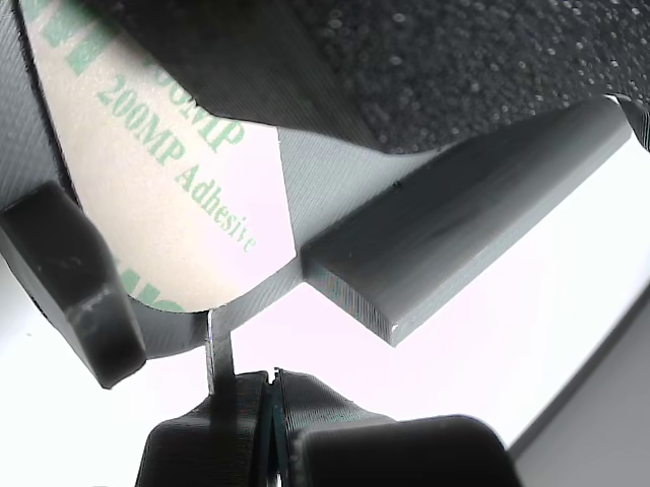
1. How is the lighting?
Bright, with an overexposed white background.
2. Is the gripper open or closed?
The gripper looks closed, with its jaws together.
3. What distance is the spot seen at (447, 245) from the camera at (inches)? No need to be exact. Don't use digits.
five inches
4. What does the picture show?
A close-up of dark grey plastic-looking parts around a tan adhesive backing with green print, above a dark gripper and against a bright white surface.
